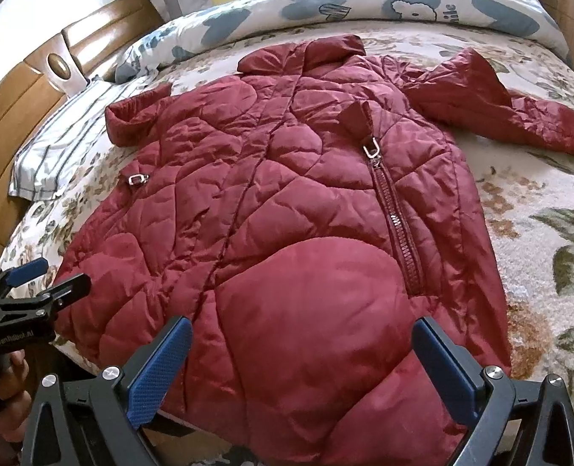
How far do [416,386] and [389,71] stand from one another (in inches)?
17.06

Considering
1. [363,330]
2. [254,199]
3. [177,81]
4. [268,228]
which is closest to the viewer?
[363,330]

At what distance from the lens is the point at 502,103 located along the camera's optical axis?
0.693ft

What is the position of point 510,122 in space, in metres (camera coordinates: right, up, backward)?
(0.268, 0.140, -0.209)

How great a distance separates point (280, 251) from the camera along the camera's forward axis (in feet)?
0.65

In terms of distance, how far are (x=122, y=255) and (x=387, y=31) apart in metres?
0.82

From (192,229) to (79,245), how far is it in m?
0.21

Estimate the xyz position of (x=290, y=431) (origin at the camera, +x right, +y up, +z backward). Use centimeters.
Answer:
(0.0, -11.3, -11.8)

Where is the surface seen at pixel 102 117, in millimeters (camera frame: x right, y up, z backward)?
(-702, 439, -738)

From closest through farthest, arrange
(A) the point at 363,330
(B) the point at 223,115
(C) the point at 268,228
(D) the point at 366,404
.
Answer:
(D) the point at 366,404
(A) the point at 363,330
(C) the point at 268,228
(B) the point at 223,115

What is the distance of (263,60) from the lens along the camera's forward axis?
45.2cm

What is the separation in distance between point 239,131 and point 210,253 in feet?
0.65

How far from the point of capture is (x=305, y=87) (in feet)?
1.22

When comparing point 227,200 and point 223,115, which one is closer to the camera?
point 227,200

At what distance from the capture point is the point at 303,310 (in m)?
0.15

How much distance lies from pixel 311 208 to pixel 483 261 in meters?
0.14

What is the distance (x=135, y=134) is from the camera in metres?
0.40

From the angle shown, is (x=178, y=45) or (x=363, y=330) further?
(x=178, y=45)

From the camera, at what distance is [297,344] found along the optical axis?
13.9 centimetres

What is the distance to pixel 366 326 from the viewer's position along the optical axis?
138mm

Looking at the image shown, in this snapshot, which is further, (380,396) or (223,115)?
(223,115)

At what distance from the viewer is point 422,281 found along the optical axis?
165 mm

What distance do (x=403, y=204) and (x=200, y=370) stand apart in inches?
8.09
